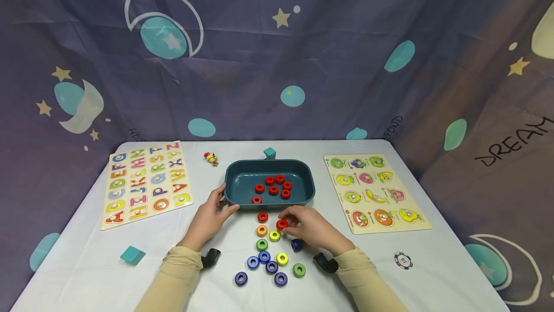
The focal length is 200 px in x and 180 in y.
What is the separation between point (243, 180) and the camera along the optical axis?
0.61 metres

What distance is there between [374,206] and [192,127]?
63.5 cm

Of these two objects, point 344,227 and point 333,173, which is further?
point 333,173

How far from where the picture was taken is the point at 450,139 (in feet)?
1.83

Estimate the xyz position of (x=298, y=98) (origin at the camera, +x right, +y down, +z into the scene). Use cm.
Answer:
(8.6, -19.5, 61.8)

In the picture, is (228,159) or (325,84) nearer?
(325,84)

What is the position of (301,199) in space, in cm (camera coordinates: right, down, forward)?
(9.2, 14.6, 60.8)

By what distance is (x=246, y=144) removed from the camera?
30.39 inches

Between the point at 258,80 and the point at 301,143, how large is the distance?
32.3 cm

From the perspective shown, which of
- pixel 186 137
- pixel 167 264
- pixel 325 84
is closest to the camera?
pixel 167 264

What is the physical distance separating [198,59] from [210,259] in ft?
1.74

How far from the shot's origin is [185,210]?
1.813 ft

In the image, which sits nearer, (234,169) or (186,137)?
(234,169)

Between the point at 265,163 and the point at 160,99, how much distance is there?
0.38 meters

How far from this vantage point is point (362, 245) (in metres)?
0.51

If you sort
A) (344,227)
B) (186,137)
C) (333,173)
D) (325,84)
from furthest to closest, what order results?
(186,137)
(333,173)
(325,84)
(344,227)

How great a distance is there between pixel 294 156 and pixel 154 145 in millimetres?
496

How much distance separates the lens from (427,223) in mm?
550

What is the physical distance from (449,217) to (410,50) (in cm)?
50.7

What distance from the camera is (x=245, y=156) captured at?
71.4 centimetres

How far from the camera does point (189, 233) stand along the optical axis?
43.2 centimetres

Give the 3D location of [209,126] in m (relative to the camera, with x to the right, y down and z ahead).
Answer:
(-0.206, -0.111, 0.688)

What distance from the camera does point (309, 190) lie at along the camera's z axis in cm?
59.2
